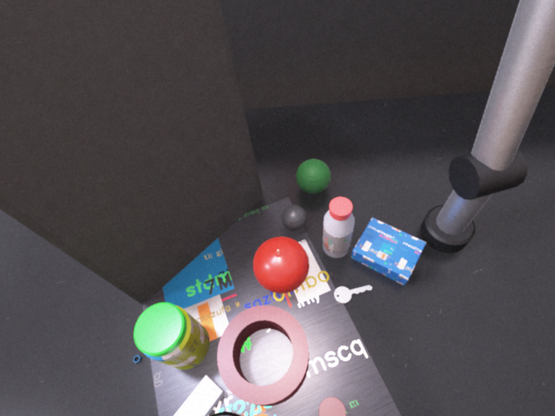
- Which is nearest the camera out of point (x=292, y=146) and the bottle @ (x=338, y=228)? Answer in a sentence.
- Of point (x=292, y=146) and the bottle @ (x=338, y=228), the shallower in depth is the bottle @ (x=338, y=228).
- Need depth of the cylinder @ (x=332, y=412) from the camera. In meters, please. No need to be exact. Answer in a sentence.
- The image puts the cylinder @ (x=332, y=412) at a depth of 0.38 m.
- does the jar @ (x=171, y=336) exceed 0.15 m in distance from the camera
- yes
- Say how far the jar @ (x=171, y=336) is from the block @ (x=193, y=411). In meters, please. No need to be exact. Answer in a sentence.
- distance from the jar @ (x=171, y=336) to the block @ (x=193, y=411) is roughly 0.12 m
- i need the depth for the block @ (x=193, y=411)
In meters, please. No need to be exact. Answer in a sentence.
- The image puts the block @ (x=193, y=411) at a depth of 0.40 m.
- Depth reading at point (x=401, y=379)? In meters, please. No need to be exact. Tell me briefly.
- The depth of point (x=401, y=379) is 0.41 m.
- Let me know the depth of point (x=291, y=384). In meters, please. No need to be exact. Tell me briefly.
- The z-distance from the camera to point (x=291, y=384) is 0.38 m.
- How far does the camera sit from point (x=63, y=331)? In meters, please. No need to be exact. Tell me briefly.
- The distance from the camera to point (x=63, y=331) is 0.49 m.
